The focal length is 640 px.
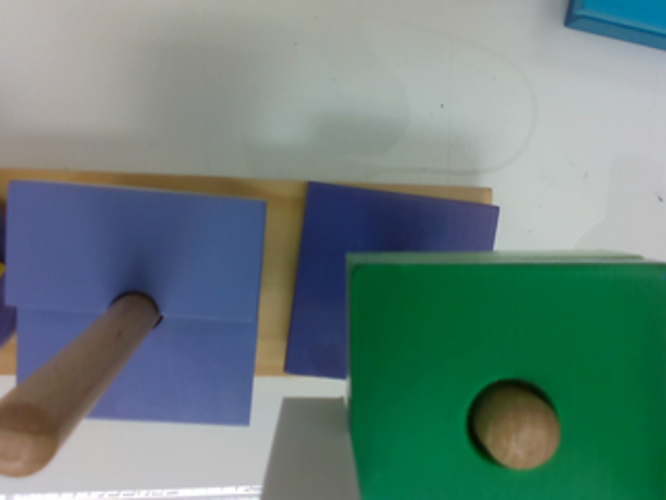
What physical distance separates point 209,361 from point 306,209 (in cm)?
7.5

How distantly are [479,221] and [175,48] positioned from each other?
148 mm

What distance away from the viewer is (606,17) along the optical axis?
0.888 ft

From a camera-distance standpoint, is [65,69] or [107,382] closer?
[107,382]

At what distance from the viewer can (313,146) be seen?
11.19 inches

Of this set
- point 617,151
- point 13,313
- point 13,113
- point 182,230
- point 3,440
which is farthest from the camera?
point 617,151

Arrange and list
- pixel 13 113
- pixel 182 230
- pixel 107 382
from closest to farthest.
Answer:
1. pixel 107 382
2. pixel 182 230
3. pixel 13 113

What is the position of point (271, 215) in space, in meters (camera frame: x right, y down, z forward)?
(-0.026, -0.014, 0.266)

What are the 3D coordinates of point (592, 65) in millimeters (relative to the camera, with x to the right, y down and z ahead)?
(117, -83, 292)

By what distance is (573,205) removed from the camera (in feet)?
0.979

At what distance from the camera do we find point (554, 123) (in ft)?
0.962

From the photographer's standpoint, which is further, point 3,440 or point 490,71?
point 490,71

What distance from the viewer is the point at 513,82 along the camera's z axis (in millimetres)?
289

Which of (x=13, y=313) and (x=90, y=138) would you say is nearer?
(x=13, y=313)

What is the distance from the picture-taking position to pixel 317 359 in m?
0.261

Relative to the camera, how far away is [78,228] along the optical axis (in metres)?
0.193

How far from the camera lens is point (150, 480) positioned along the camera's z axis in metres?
0.294

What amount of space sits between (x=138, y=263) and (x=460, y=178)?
0.513 ft

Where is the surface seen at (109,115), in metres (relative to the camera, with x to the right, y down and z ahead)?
(-0.096, -0.057, 0.275)

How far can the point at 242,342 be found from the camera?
0.691 feet

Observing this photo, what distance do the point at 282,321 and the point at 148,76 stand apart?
0.120 m

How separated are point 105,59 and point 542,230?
8.20 inches

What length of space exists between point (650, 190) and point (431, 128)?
108 millimetres
